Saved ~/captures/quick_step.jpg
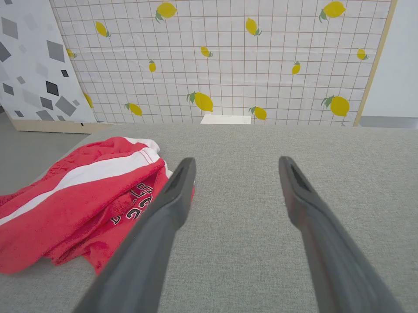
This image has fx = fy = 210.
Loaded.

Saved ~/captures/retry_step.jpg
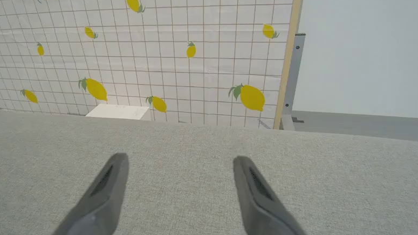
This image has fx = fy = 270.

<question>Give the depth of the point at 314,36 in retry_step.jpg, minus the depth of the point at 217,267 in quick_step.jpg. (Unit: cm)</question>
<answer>75.6 cm.</answer>
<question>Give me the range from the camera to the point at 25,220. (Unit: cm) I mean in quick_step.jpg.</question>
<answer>21.5 cm.</answer>
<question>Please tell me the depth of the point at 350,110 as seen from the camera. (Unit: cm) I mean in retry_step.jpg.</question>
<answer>106.1 cm.</answer>
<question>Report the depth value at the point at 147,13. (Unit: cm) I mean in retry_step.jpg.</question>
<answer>83.5 cm.</answer>
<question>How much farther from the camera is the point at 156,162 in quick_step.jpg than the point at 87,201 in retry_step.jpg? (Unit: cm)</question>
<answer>21.2 cm.</answer>
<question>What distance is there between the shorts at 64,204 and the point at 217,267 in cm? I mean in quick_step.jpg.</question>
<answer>16.8 cm.</answer>
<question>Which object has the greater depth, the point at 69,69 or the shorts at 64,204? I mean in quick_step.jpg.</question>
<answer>The point at 69,69.</answer>
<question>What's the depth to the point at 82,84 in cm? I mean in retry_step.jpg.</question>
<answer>99.1 cm.</answer>
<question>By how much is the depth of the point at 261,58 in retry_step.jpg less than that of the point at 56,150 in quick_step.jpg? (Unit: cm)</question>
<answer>25.3 cm.</answer>
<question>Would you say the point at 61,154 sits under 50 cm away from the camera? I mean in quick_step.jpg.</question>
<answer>No.</answer>
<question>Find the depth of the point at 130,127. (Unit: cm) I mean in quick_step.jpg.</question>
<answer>49.0 cm.</answer>
